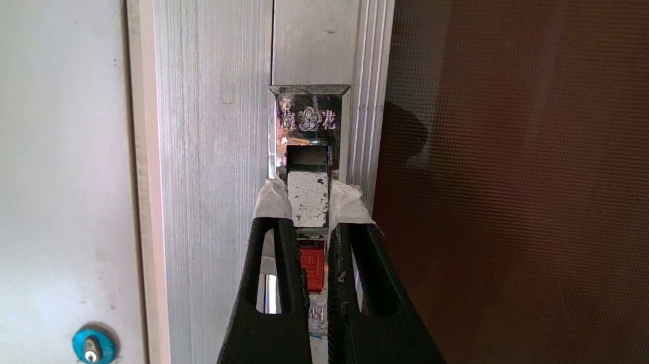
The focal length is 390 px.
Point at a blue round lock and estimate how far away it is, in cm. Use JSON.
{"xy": [96, 334], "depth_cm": 40.1}
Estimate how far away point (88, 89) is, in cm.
33.2
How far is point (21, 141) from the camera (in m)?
0.353
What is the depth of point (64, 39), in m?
0.322
